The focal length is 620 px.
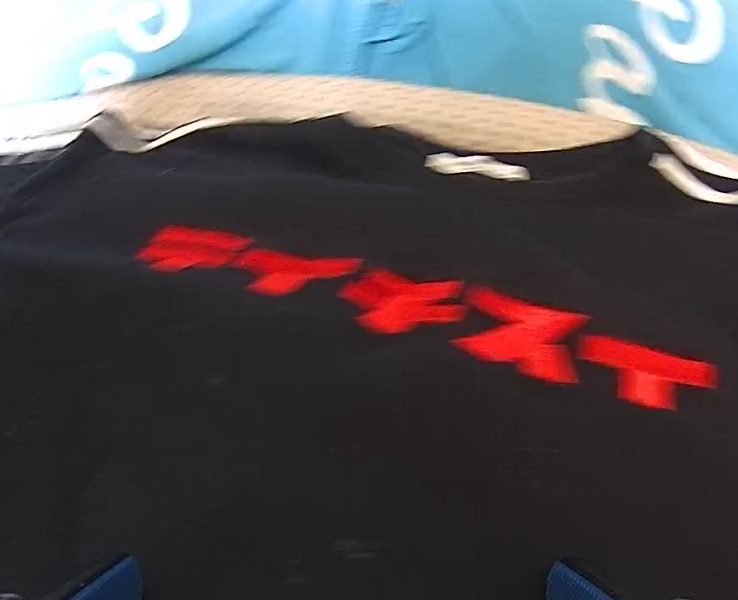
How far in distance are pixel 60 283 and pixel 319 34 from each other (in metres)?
0.22

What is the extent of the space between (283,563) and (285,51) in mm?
309

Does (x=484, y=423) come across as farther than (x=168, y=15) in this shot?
No

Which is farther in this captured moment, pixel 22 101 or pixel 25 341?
pixel 22 101

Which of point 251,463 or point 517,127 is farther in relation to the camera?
point 517,127

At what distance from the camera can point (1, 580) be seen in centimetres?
14.1

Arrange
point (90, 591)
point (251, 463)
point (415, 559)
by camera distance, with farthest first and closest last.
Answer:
1. point (251, 463)
2. point (415, 559)
3. point (90, 591)

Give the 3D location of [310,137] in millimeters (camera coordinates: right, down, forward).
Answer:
(-29, -83, 310)

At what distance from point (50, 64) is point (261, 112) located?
0.18 m

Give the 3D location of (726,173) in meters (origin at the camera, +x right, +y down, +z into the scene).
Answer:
(0.187, -0.075, 0.288)

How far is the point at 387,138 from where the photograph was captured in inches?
11.85

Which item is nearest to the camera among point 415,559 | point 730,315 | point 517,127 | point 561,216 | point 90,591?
point 90,591

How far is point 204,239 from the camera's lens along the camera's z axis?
0.25 m

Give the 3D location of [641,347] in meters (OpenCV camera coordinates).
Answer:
(0.094, 0.014, 0.202)

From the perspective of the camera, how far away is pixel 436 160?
0.30 metres

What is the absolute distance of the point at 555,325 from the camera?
211 millimetres

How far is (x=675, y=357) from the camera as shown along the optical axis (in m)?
0.20

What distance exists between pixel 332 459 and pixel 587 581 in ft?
0.28

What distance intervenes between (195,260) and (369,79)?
6.65 inches

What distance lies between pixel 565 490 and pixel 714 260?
0.13 m

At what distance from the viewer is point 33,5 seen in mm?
390

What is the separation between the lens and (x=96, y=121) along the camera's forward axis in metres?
0.34

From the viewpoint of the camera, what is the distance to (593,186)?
0.917 ft
